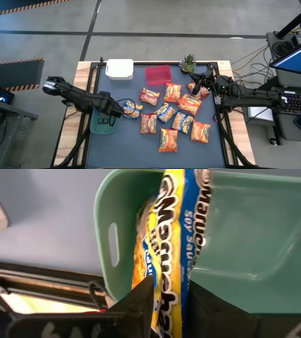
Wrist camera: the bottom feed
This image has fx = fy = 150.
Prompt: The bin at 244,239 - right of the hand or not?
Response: yes

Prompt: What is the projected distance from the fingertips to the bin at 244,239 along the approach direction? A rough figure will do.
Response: 0.07 meters

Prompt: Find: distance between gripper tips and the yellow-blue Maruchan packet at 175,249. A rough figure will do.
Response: 0.04 meters

